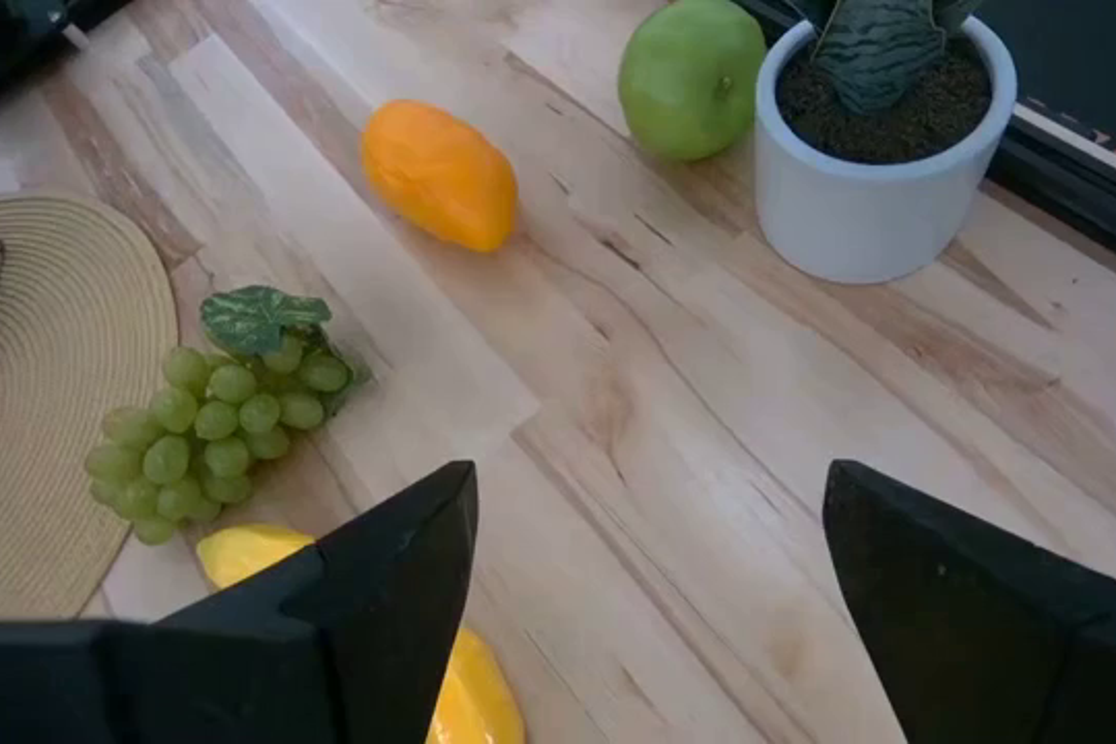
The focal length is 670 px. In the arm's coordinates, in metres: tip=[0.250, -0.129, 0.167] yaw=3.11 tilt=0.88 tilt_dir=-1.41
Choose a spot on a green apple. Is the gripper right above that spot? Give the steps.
Green apple: pixel (693, 58)
Spot straight below the gripper: (724, 635)
Gap right in the picture ~ 0.013 m, ignoring height (the point only appears left of the landing spot because of the viewpoint)
Gap up in the picture ~ 0.234 m
Picture right, in the arm's axes = (cos(yaw), sin(yaw)) = (cos(3.11), sin(3.11)) = (-1.000, 0.032)
Picture up, in the arm's axes = (-sin(yaw), cos(yaw)) = (-0.032, -1.000)
Move = gap right * picture right + gap up * picture up = 0.013 * (-1.000, 0.032) + 0.234 * (-0.032, -1.000) = (-0.020, -0.234) m
Target = tip + move = (0.250, -0.129) + (-0.020, -0.234) = (0.230, -0.363) m
Distance to move = sqrt((-0.020)**2 + (-0.234)**2) = 0.235 m
Lined up (within 0.02 m)? 0.235 >= 0.02, so no
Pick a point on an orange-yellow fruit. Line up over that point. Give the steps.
Orange-yellow fruit: pixel (441, 174)
Spot straight below the gripper: (724, 635)
Gap right in the picture ~ -0.110 m
Gap up in the picture ~ 0.203 m
Picture right, in the arm's axes = (cos(yaw), sin(yaw)) = (cos(3.11), sin(3.11)) = (-1.000, 0.032)
Picture up, in the arm's axes = (-sin(yaw), cos(yaw)) = (-0.032, -1.000)
Move = gap right * picture right + gap up * picture up = -0.110 * (-1.000, 0.032) + 0.203 * (-0.032, -1.000) = (0.104, -0.207) m
Target = tip + move = (0.250, -0.129) + (0.104, -0.207) = (0.354, -0.336) m
Distance to move = sqrt(0.104**2 + (-0.207)**2) = 0.232 m
Already lined up (within 0.02 m)? 0.232 >= 0.02, so no
